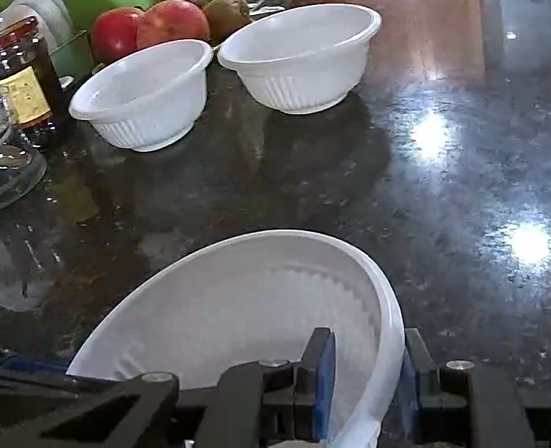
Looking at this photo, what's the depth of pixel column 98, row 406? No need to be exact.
Around 3 in.
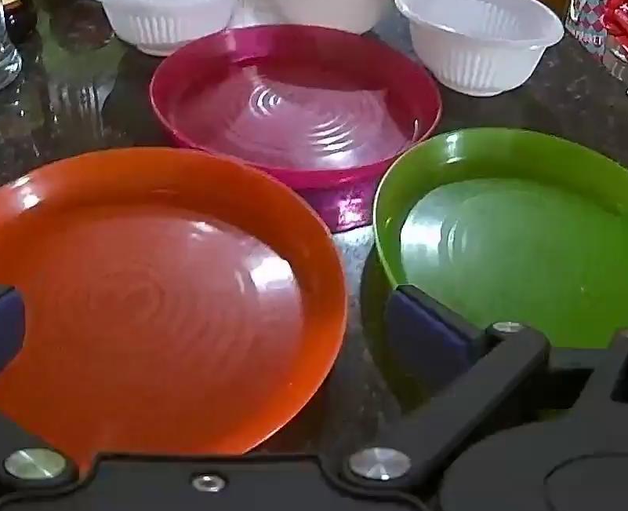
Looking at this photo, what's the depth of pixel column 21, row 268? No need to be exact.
Around 10 in.
